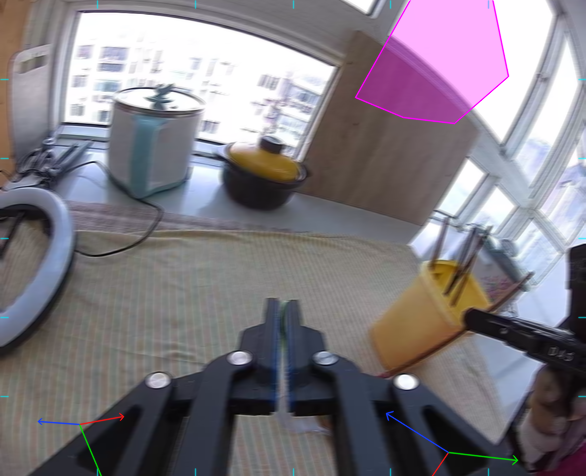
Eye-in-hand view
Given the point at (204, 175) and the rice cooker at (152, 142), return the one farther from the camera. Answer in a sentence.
The point at (204, 175) is more distant.

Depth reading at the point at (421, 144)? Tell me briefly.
Approximately 62.5 centimeters.

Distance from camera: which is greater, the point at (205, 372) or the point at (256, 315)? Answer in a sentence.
I'd go with the point at (256, 315).

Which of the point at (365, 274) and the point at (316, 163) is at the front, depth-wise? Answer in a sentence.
It's the point at (365, 274).

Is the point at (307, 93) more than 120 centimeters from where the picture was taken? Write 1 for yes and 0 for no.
0

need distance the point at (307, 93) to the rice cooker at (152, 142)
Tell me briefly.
Approximately 41.0 centimeters.

